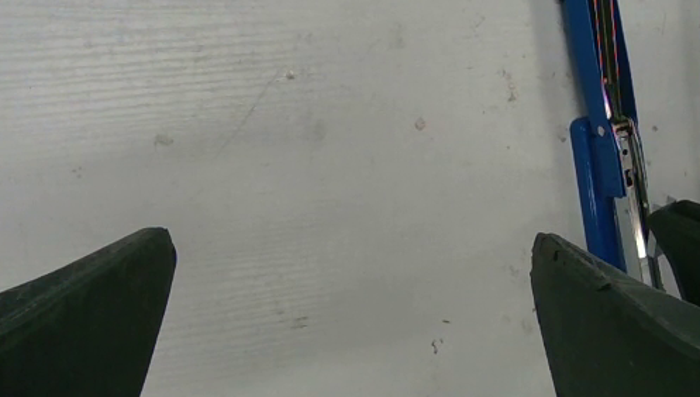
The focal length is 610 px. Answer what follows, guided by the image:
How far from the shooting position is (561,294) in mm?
125

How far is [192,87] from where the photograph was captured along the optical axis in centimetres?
30.3

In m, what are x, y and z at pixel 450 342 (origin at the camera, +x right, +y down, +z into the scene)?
(0.060, 0.085, 0.363)

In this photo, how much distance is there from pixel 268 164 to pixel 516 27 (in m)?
0.17

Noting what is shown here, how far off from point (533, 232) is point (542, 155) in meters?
0.05

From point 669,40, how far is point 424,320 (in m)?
0.24

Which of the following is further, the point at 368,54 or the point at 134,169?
the point at 368,54

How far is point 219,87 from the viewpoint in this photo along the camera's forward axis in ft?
1.01

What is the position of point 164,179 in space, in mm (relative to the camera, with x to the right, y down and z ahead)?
(-92, -10, 305)

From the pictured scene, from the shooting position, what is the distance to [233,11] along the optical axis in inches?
11.97

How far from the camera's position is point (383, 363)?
1.156 ft

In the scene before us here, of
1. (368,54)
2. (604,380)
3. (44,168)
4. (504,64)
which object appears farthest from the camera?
(504,64)

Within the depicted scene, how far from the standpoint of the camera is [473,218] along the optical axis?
0.36 meters

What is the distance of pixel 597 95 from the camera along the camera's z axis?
13.62 inches

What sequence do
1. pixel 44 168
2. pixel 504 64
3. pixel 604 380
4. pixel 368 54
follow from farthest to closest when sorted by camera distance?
pixel 504 64
pixel 368 54
pixel 44 168
pixel 604 380

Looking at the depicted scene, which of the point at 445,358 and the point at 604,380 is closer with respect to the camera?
the point at 604,380

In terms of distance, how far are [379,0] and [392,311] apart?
17.3cm

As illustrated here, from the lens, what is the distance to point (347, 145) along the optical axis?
33.0 centimetres

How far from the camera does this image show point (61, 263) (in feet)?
0.97

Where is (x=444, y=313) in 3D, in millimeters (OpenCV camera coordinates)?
(56, 67, 360)

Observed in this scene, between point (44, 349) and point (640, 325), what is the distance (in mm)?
89

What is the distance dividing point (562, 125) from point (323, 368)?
0.663 feet

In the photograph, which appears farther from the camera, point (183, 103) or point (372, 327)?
point (372, 327)
